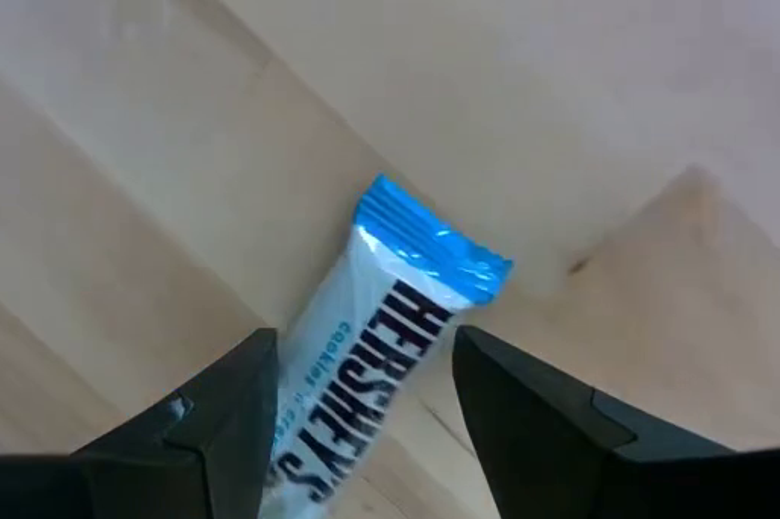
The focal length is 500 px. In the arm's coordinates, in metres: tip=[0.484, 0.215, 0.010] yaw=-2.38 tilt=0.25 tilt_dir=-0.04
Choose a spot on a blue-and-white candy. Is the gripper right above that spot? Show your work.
Blue-and-white candy: at (404, 310)
Going straight down, the gripper lands at: (381, 354)
Error right in the picture ~ 0.005 m
Error up in the picture ~ 0.012 m
Picture right, in the arm's axes = (cos(yaw), sin(yaw)) = (cos(-2.38), sin(-2.38)) = (-0.724, -0.690)
Picture up, in the arm's axes = (-sin(yaw), cos(yaw)) = (0.690, -0.724)
Move = error right * picture right + error up * picture up = 0.005 * (-0.724, -0.690) + 0.012 * (0.690, -0.724) = (0.005, -0.012) m
Target = tip + move = (0.484, 0.215) + (0.005, -0.012) = (0.489, 0.203) m
Length of the move = sqrt(0.005**2 + (-0.012)**2) = 0.013 m
Lined up (within 0.02 m)? 0.013 < 0.02, so yes
